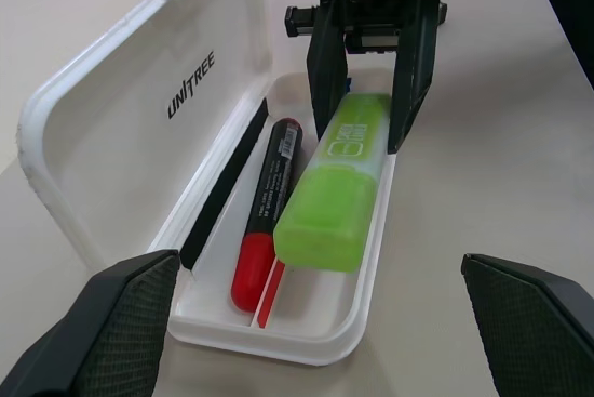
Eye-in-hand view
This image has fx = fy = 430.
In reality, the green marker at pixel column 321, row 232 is 2.6 cm wide.
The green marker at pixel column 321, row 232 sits 12.9 cm from the camera.
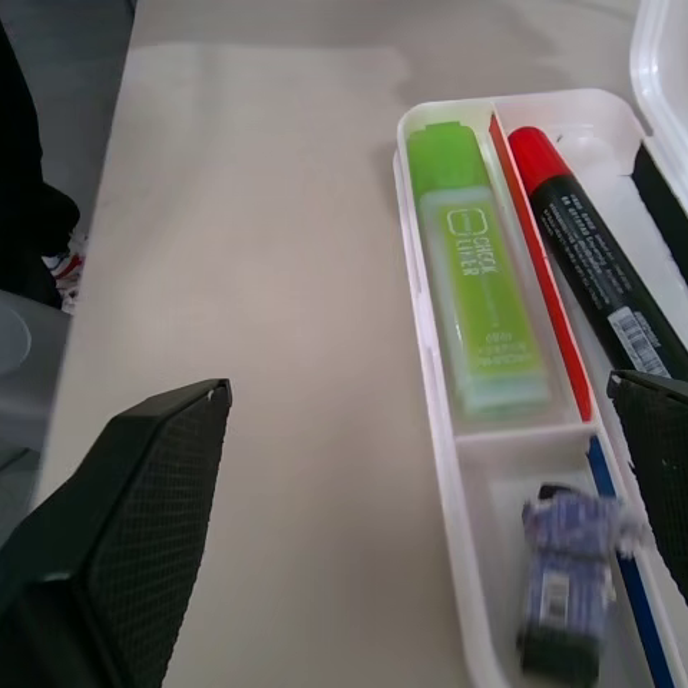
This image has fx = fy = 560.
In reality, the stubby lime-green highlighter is 2.6 cm wide.
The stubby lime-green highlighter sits 16.7 cm from the camera.
